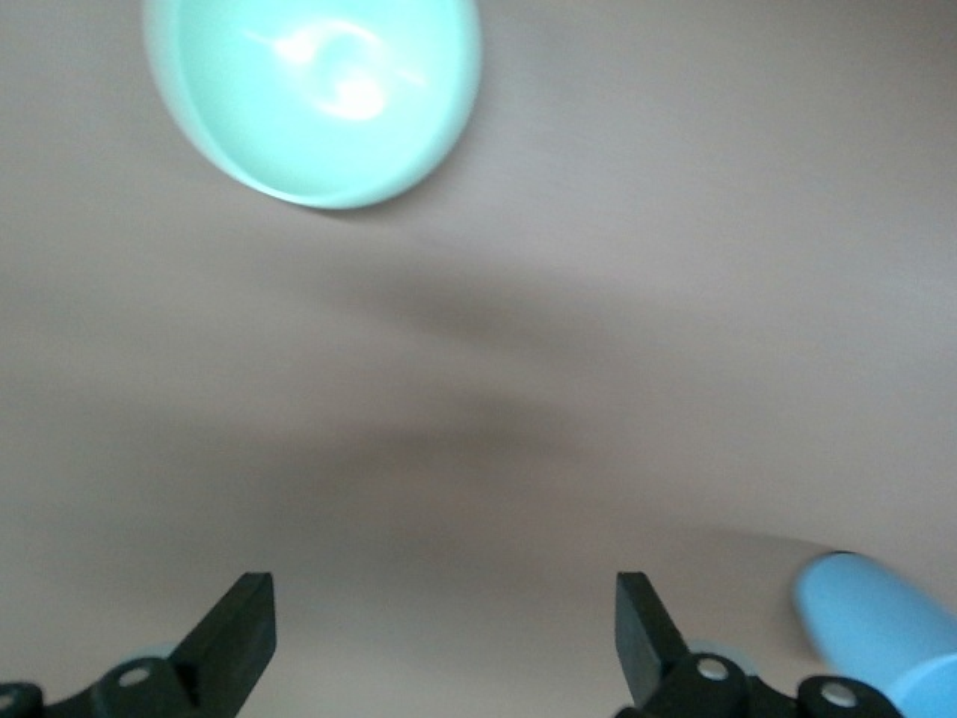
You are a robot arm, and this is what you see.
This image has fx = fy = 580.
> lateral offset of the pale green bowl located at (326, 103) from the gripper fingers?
left: 7.0 centimetres
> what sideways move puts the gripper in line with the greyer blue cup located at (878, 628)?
right: 23.0 centimetres
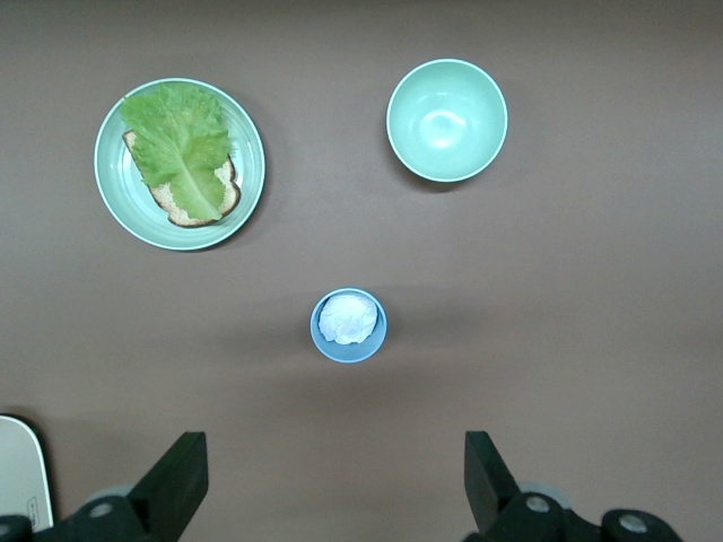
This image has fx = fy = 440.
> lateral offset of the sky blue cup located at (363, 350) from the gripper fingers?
right: 0.8 centimetres
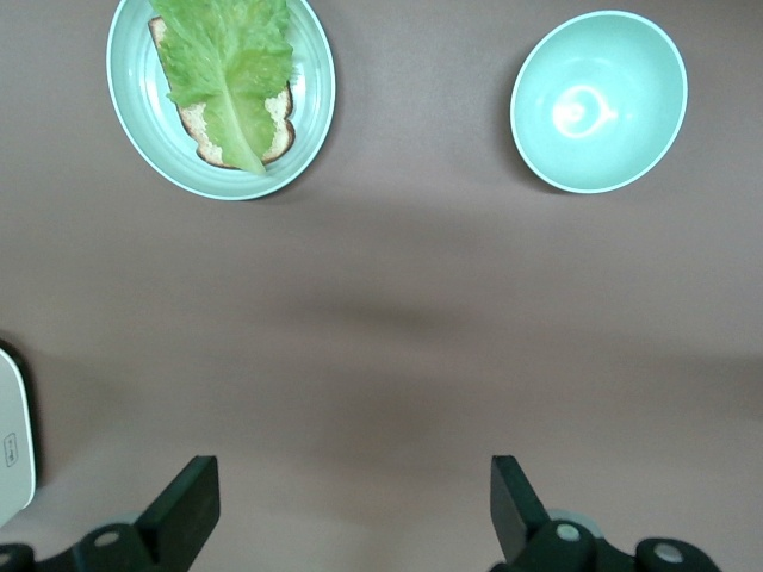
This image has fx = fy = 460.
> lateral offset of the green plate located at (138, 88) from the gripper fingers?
left: 21.2 centimetres
